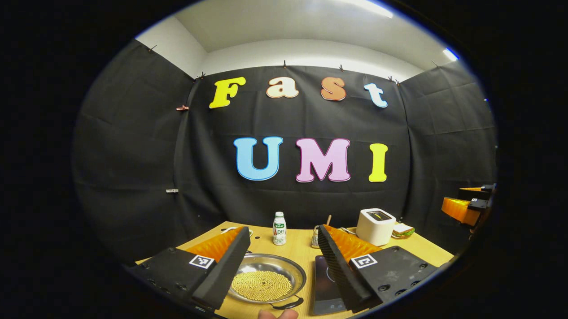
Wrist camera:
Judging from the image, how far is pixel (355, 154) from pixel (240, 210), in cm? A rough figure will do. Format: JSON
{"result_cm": 88}
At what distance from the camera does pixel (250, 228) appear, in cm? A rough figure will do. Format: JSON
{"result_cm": 76}
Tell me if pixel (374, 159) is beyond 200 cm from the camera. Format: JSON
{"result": false}
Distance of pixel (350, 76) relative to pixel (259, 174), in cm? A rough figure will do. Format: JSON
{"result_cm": 115}
